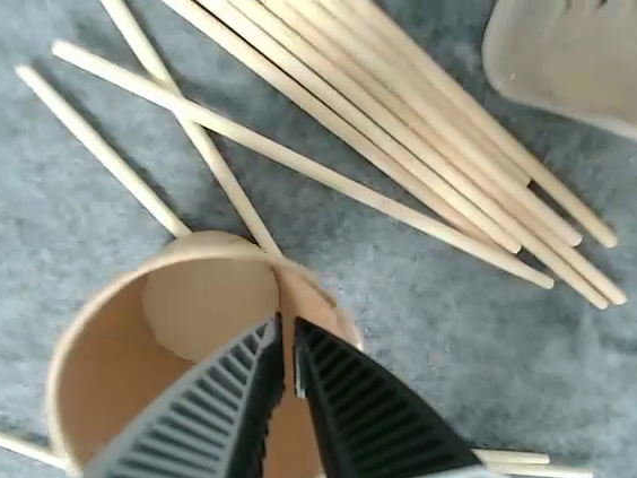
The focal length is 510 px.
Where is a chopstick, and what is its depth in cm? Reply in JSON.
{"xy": [79, 57], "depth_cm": 16.8}
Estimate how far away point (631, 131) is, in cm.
18.7
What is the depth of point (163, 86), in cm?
17.7
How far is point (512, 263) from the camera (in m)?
0.203
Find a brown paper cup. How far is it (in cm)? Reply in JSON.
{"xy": [167, 313], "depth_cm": 20.3}
